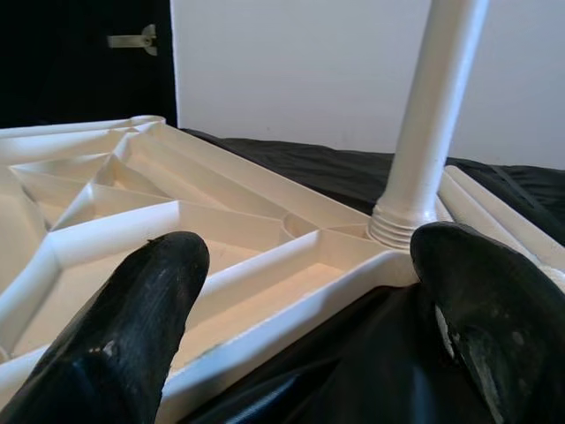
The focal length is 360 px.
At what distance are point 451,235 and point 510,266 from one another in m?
0.019

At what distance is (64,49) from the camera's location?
0.799 metres

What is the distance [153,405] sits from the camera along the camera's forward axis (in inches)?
2.65

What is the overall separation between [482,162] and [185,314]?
0.704 metres

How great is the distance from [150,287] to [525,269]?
0.072 metres

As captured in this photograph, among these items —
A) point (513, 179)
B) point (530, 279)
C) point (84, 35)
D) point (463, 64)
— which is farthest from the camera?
point (84, 35)

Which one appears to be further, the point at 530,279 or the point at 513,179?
the point at 513,179

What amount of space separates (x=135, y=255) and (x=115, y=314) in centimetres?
1.8

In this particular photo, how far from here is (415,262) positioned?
0.338 feet

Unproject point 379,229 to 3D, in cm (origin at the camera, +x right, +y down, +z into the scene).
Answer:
(6.6, 1.6, 24.0)

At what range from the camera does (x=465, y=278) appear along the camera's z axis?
7.9cm

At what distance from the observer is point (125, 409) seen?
0.061 meters

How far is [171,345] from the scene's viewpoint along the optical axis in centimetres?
7.5

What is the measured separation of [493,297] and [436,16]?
188 millimetres

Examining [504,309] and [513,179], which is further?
[513,179]

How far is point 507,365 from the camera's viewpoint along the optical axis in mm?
66

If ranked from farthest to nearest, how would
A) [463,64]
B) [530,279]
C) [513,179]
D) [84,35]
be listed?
[84,35] > [513,179] > [463,64] > [530,279]

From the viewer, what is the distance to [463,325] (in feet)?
0.251

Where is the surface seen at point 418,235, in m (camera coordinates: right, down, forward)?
(0.039, 0.008, 0.101)

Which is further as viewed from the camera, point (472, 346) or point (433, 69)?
point (433, 69)

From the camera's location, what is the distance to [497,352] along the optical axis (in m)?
0.068

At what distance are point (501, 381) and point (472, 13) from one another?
19.9 cm

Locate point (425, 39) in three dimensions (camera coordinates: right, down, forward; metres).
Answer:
(0.085, -0.098, 0.209)
